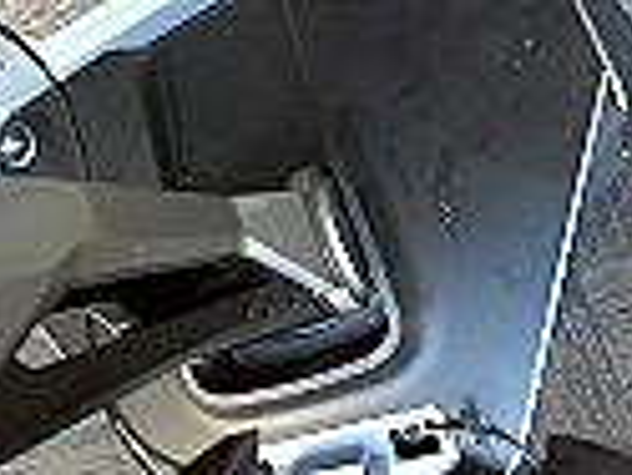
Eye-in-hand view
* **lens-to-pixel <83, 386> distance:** 14.5 cm
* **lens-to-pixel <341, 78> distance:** 42.4 cm
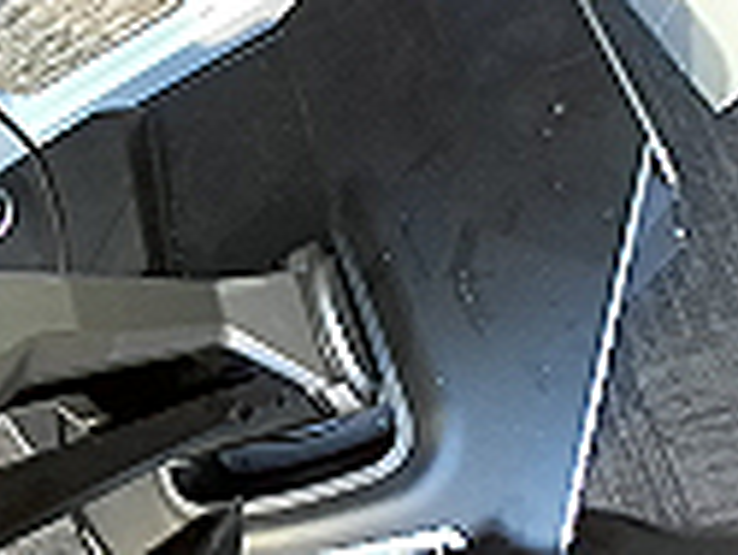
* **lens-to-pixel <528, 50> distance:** 41.0 cm
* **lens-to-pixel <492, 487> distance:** 37.4 cm
